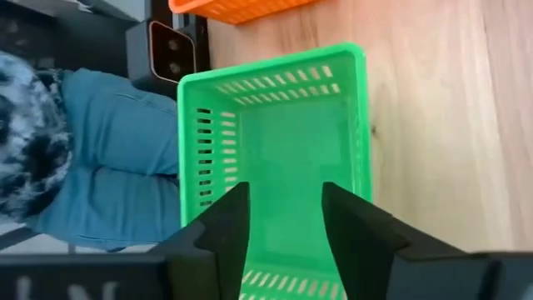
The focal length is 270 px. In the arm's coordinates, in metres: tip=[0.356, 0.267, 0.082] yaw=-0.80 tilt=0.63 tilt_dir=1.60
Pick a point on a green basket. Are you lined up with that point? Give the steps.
Green basket: at (279, 132)
Where the gripper would land if lowered vertically: (343, 183)
Offset right in the picture ≈ -0.048 m
Offset up in the picture ≈ 0.037 m
Picture right, in the arm's axes = (cos(yaw), sin(yaw)) = (cos(-0.80), sin(-0.80)) = (0.697, -0.717)
Picture up, in the arm's axes = (-sin(yaw), cos(yaw)) = (0.717, 0.697)
Move = offset right × picture right + offset up × picture up = -0.048 × (0.697, -0.717) + 0.037 × (0.717, 0.697) = (-0.007, 0.060) m
Goal = tip + move = (0.356, 0.267) + (-0.007, 0.060) = (0.349, 0.327) m
Length of the move = √((-0.007)² + 0.060²) = 0.060 m
Lined up (within 0.02 m)? 0.060 ≥ 0.02, so no
